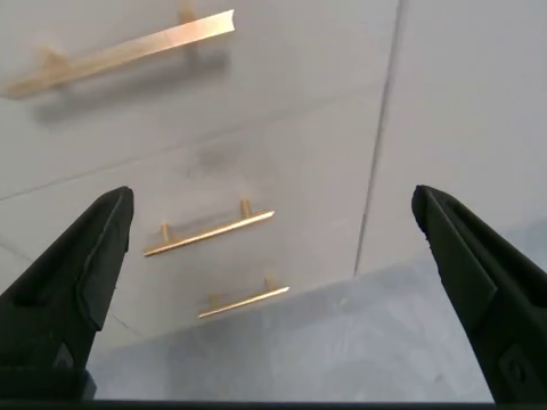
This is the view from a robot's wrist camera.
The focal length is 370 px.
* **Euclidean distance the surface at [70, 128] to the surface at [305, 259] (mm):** 468
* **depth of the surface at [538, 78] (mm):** 456
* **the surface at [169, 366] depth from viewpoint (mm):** 774
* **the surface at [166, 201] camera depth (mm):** 435
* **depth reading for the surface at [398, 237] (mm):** 730
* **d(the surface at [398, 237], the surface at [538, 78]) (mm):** 354
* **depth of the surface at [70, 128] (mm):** 313
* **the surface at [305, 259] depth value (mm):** 682
